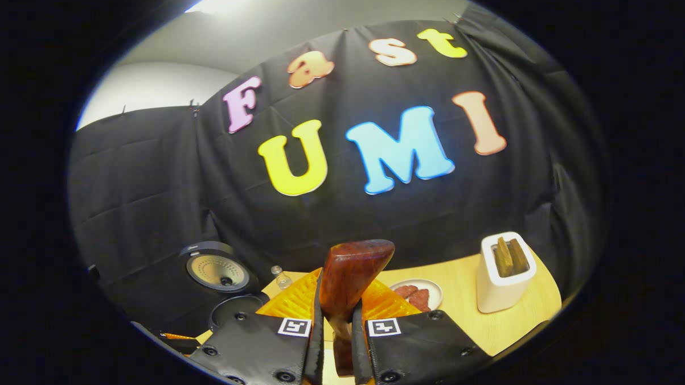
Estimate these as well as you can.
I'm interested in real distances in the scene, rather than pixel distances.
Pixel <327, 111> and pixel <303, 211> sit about 51.7 centimetres from each other.
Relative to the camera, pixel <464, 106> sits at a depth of 57.9 centimetres.
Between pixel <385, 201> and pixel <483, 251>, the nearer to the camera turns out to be pixel <483, 251>.
